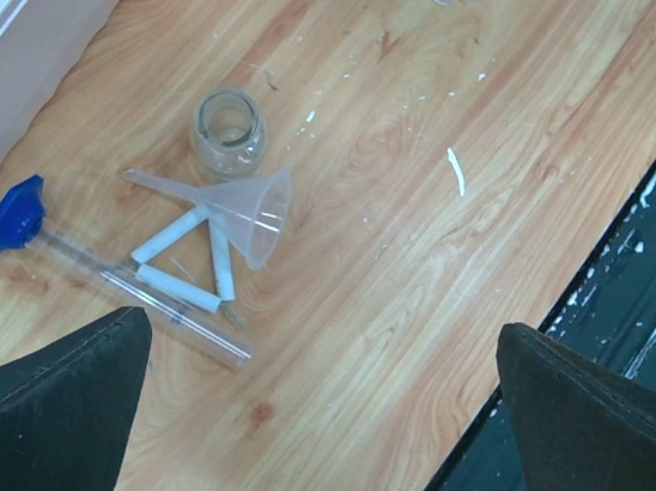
**Question:** Assuming the axes x right, y down, z forward, what is the location of the funnel in centimetres relative to the camera?
**Answer:** (-4.5, -2.9, 36.7)

